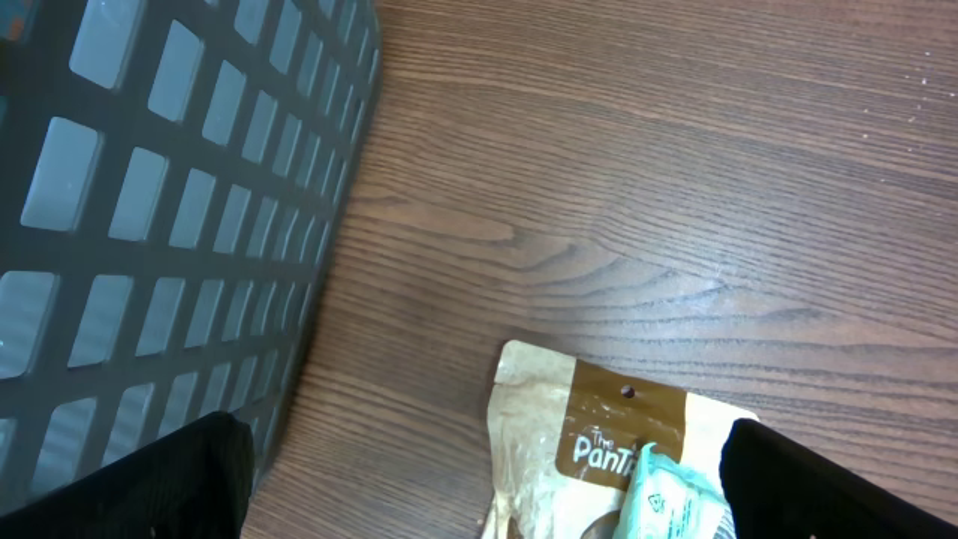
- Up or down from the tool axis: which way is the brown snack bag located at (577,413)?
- Down.
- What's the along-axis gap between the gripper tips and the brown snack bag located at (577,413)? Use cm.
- 13.8 centimeters.
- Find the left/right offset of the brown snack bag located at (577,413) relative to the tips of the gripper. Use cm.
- 5.4 centimeters to the right.
